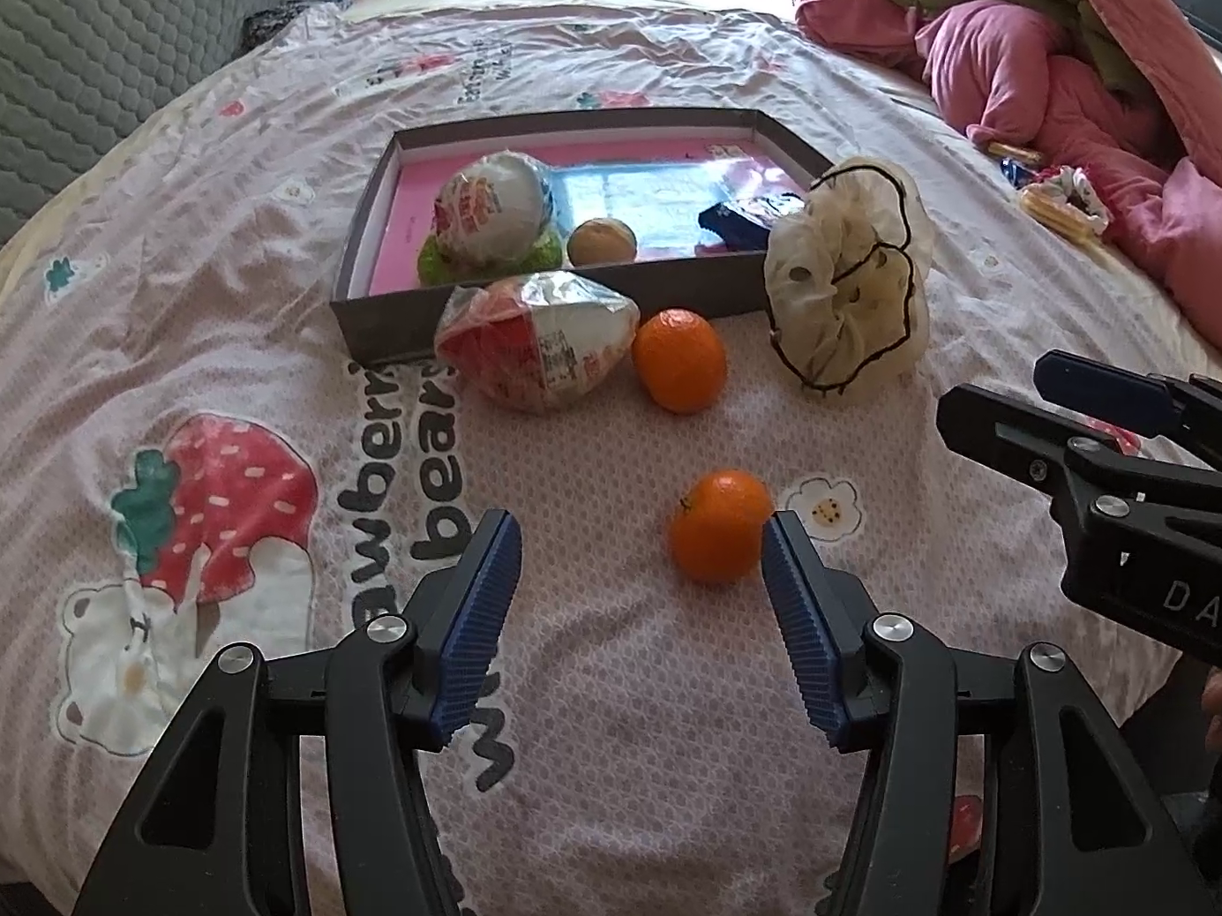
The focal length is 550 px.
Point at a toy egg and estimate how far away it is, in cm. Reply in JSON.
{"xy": [603, 239], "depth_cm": 25.5}
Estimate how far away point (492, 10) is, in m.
0.750
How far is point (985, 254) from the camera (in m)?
0.348
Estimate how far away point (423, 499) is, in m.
0.183
